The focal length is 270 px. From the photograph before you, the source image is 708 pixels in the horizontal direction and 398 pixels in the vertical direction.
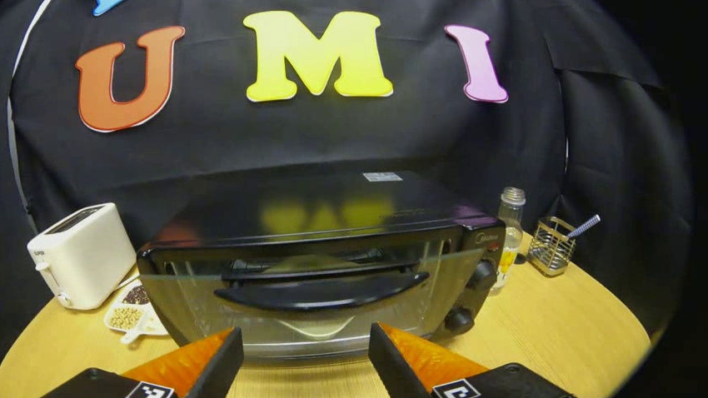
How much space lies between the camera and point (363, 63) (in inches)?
21.90

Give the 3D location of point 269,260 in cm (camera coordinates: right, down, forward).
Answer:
(-6.3, 5.2, 18.8)

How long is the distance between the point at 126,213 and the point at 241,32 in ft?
1.86

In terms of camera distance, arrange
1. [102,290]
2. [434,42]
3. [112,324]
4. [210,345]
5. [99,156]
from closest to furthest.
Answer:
[210,345] < [112,324] < [102,290] < [99,156] < [434,42]

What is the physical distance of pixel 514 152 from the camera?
73.6 centimetres

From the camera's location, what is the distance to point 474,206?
25.9 centimetres

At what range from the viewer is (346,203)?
0.27m

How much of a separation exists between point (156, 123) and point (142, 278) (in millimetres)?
471

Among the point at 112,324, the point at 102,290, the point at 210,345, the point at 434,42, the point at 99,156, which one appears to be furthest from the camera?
the point at 434,42

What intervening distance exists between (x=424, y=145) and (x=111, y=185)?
2.547 ft

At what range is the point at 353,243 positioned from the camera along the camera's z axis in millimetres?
198

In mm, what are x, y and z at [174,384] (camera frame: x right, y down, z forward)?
(-65, 80, 59)

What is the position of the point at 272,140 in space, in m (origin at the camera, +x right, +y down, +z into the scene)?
(-0.171, -0.148, 0.546)

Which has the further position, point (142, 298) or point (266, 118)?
point (266, 118)

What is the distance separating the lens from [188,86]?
17.89 inches

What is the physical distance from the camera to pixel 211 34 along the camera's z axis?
0.43 m

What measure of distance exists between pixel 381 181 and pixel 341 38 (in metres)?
0.44

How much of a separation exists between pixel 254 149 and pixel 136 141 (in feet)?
0.95

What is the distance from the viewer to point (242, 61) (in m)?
0.48

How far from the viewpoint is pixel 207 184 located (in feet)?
1.71

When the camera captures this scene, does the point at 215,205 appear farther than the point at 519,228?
No

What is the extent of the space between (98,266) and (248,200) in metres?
0.35

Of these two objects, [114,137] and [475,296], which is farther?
[114,137]
